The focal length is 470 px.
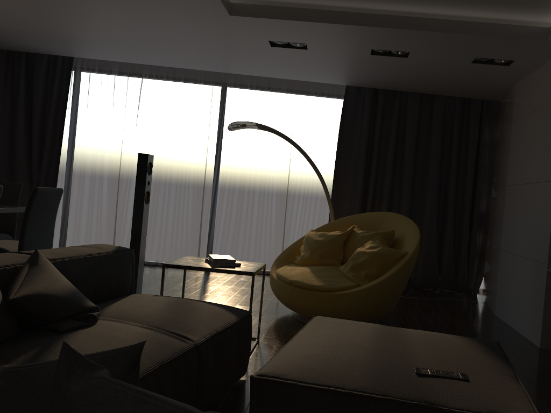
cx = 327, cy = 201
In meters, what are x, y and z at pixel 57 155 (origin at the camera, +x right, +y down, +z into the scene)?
(-3.43, -0.59, 6.01)

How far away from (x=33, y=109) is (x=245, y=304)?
381 cm

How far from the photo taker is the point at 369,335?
88.3 inches

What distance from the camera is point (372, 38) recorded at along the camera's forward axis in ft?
13.5

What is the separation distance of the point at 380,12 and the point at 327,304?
2.45 metres

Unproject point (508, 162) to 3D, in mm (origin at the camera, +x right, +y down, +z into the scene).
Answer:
(1947, -421, 5085)

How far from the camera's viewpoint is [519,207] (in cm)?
466

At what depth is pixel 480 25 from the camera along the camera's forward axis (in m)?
3.82

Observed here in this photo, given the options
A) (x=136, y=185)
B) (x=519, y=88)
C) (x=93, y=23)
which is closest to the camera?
(x=136, y=185)

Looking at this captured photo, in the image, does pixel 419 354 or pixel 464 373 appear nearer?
pixel 464 373

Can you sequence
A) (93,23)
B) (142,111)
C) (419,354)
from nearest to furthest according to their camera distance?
(419,354)
(93,23)
(142,111)

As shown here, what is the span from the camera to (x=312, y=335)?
228 cm

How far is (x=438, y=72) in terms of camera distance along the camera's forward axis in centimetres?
496

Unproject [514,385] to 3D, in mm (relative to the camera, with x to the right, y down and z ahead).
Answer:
(750, 736, 1899)

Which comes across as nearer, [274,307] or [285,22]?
[285,22]

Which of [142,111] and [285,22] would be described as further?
[142,111]

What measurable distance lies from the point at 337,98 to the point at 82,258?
14.6ft

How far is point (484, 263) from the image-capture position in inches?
243

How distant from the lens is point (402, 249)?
13.5ft

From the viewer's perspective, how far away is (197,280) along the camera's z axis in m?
5.46

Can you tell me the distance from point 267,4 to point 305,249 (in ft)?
7.27

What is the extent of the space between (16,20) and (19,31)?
0.41 m

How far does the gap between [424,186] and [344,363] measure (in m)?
4.45
